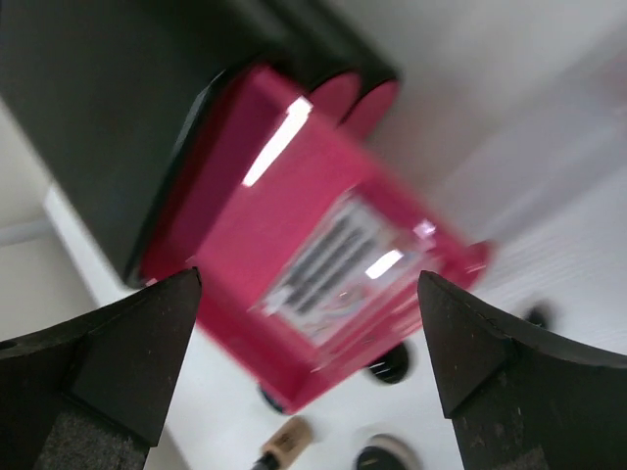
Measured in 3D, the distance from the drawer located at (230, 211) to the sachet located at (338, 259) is 76 mm.
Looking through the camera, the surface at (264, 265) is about 248 mm away.
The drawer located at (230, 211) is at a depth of 243 mm.
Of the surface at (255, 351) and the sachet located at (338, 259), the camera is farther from the surface at (255, 351).
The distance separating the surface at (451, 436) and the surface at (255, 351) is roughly 208 mm.
